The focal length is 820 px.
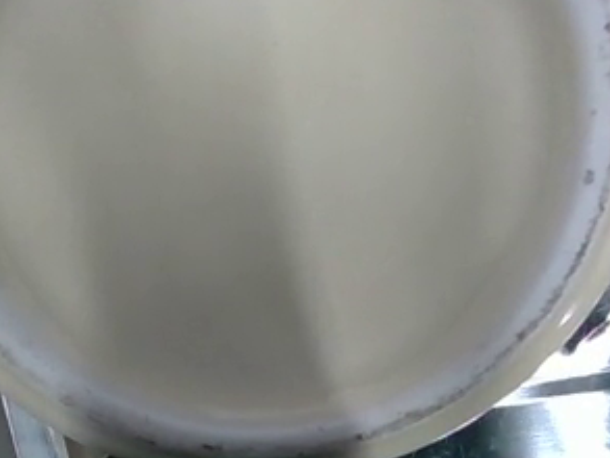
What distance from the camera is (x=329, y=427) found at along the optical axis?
8.9 centimetres

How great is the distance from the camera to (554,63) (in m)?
0.083

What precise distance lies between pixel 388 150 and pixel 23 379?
46 millimetres

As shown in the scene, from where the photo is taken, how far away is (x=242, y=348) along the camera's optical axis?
8.7 cm

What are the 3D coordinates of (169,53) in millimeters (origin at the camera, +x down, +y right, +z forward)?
(-17, -13, 80)

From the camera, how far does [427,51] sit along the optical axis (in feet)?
0.269

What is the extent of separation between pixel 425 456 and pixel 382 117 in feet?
0.408

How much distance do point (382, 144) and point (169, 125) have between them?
2.1cm

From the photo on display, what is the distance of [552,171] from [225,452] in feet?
0.150

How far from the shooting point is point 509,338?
0.289 ft

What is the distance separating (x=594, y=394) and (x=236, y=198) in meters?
0.134

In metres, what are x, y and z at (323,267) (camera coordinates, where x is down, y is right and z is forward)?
(0.004, 0.002, 0.086)

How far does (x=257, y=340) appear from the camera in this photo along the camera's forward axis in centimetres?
8.7

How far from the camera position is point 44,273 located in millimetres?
83

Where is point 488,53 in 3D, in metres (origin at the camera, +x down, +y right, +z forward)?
(-0.017, 0.017, 0.083)

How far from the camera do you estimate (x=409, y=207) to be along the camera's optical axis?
0.086m

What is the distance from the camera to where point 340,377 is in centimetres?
8.9
